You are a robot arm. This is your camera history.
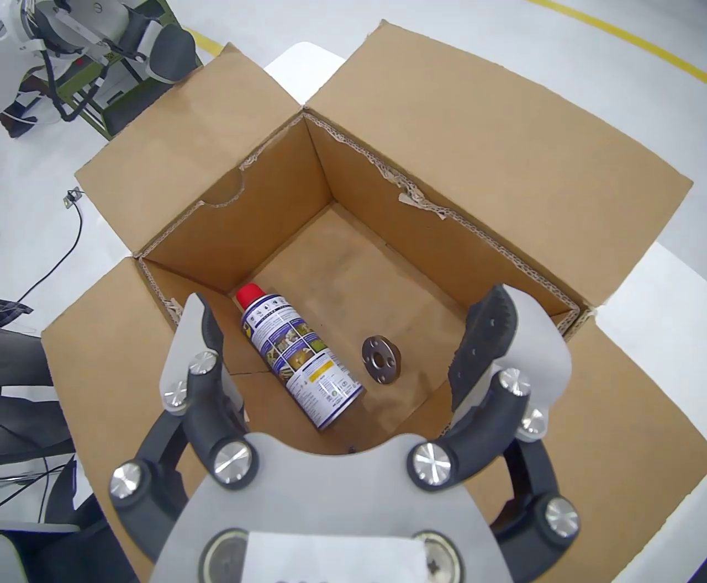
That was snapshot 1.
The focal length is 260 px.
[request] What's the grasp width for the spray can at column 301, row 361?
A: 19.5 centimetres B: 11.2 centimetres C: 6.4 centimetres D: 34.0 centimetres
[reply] C
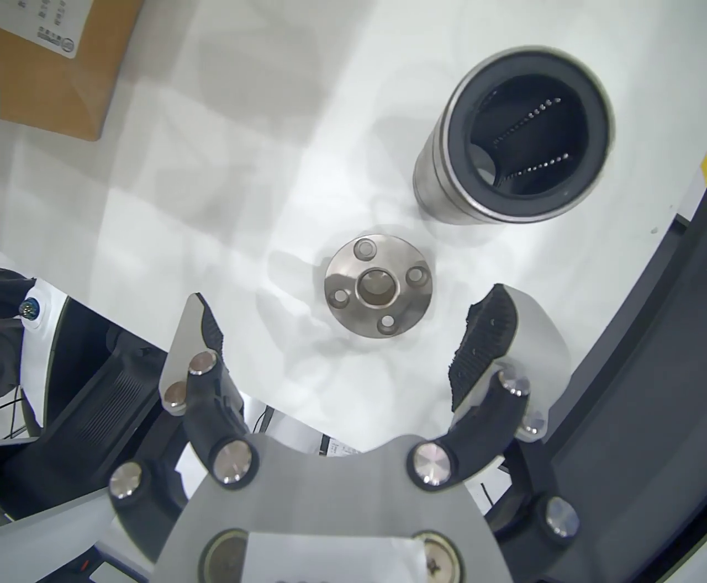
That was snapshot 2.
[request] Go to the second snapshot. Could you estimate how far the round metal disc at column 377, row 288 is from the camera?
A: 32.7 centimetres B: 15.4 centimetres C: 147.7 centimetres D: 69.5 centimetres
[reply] B
